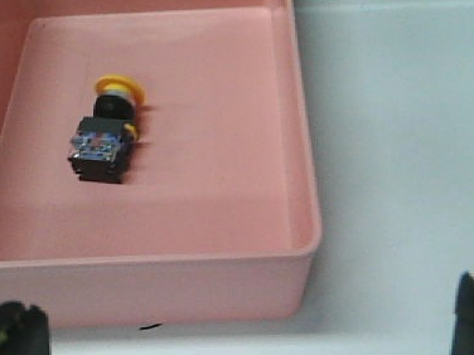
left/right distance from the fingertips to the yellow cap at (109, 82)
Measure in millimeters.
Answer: Left by 99 mm.
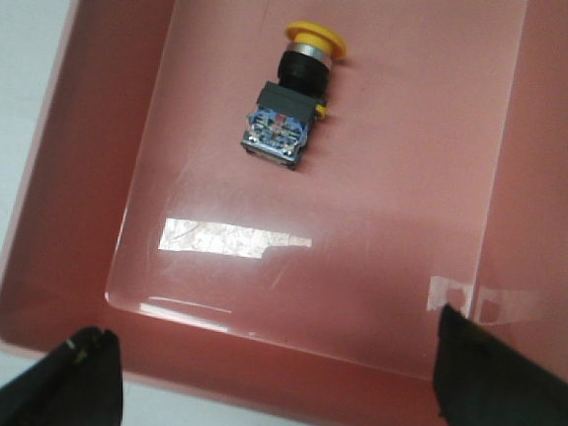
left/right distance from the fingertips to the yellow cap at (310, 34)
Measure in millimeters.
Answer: Right by 22 mm.
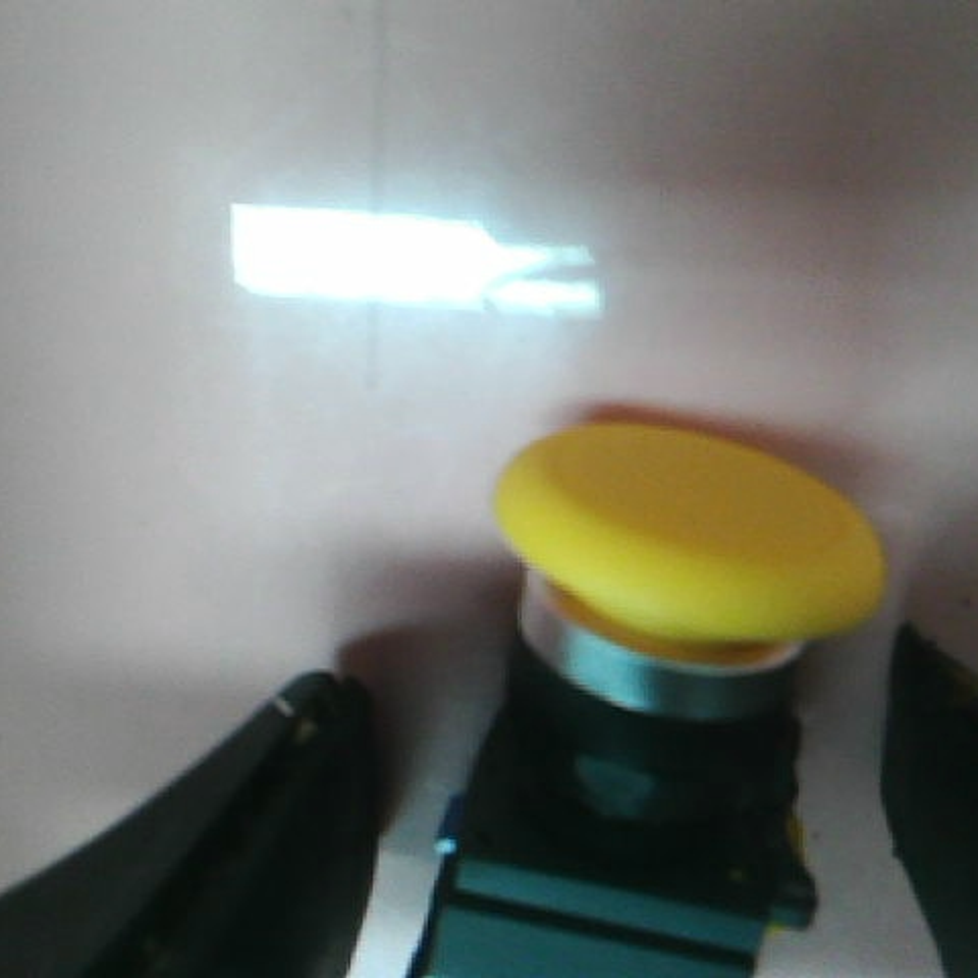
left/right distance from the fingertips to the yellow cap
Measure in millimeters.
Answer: Right by 4 mm.
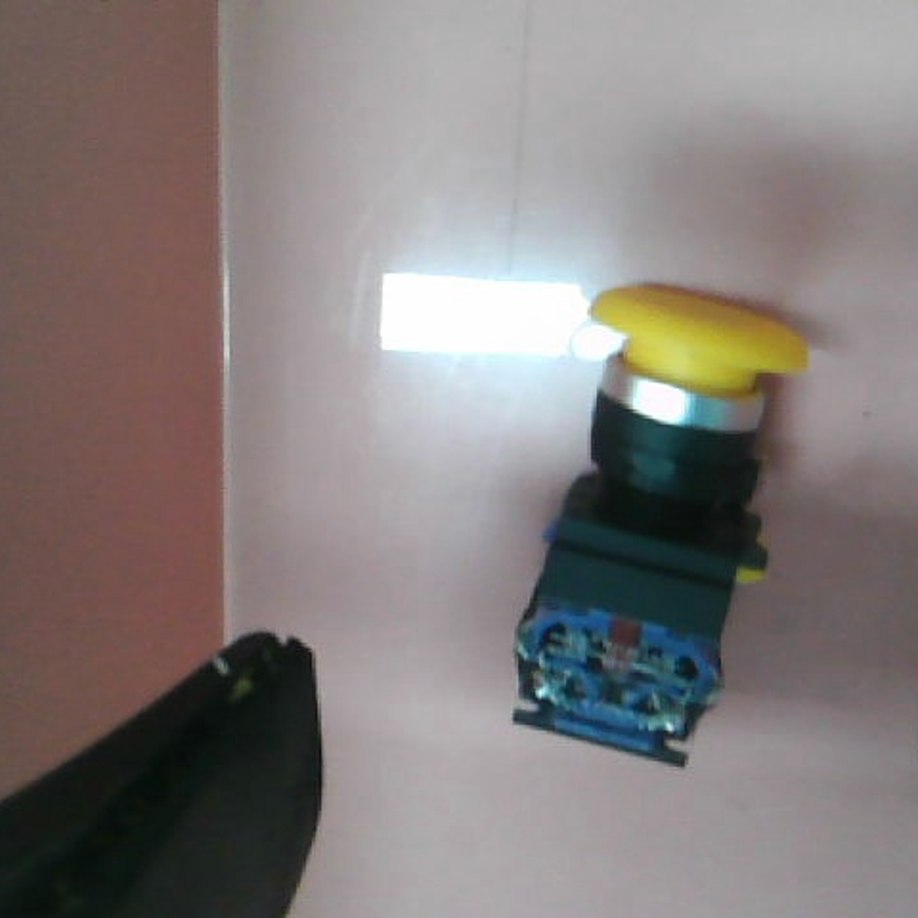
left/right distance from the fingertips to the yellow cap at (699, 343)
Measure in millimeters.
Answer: Right by 13 mm.
